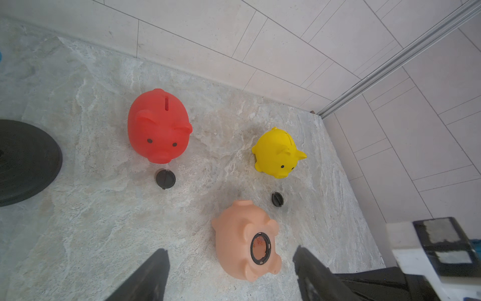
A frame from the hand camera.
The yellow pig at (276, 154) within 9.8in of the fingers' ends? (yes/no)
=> No
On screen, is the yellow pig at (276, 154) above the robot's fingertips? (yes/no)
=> Yes
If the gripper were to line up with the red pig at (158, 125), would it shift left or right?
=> Left
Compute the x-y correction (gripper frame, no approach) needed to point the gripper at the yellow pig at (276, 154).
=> 10.1cm to the right / 8.1cm down
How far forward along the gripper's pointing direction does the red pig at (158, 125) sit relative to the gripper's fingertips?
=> 18.9cm
